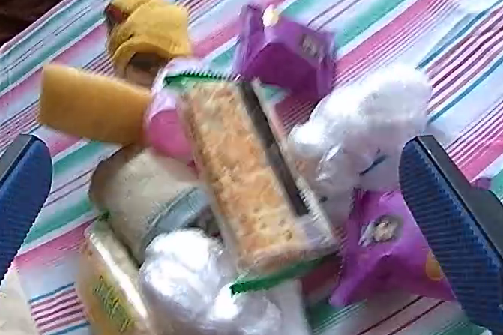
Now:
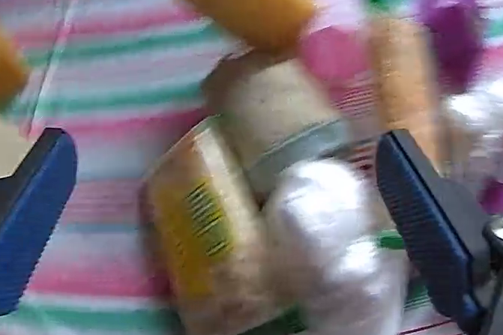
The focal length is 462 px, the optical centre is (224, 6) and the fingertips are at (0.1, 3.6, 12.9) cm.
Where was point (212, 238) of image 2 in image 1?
[118, 318]
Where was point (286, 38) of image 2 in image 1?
[135, 131]
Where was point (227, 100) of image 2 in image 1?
[106, 200]
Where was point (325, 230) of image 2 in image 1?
[182, 290]
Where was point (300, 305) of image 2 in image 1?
out of view
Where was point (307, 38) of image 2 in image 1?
[149, 126]
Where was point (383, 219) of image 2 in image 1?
[235, 268]
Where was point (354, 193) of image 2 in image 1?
[206, 252]
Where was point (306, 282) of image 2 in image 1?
out of view
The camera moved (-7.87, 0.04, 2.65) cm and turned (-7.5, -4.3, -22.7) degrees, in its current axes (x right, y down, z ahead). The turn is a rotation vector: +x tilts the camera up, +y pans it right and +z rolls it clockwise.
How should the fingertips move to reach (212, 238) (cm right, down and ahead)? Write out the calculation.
Same point in image 1: (118, 318)
Lens distortion: too large to triangulate
Estimated depth ≈ 17.3 cm
Right of the camera ≈ -0.5 cm
Down from the camera ≈ 9.6 cm
From the fingertips = (right, down, depth) - fingertips = (-0.5, 9.6, 17.3) - (0.1, 3.6, 12.9) = (-0.6, 6.0, 4.4) cm
Between the fingers? no
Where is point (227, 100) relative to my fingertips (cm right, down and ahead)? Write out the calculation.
Same point in image 1: (106, 200)
Lens distortion: too large to triangulate
Estimated depth ≈ 22.1 cm
Right of the camera = (x - centre x) · depth / focal length = (227 - 224) · 22.1 / 462 = 0.1 cm
Down from the camera = (y - centre y) · depth / focal length = (100 - 6) · 22.1 / 462 = 4.5 cm
From the fingertips = (right, down, depth) - fingertips = (0.1, 4.5, 22.1) - (0.1, 3.6, 12.9) = (0.0, 0.9, 9.2) cm
Between the fingers? no
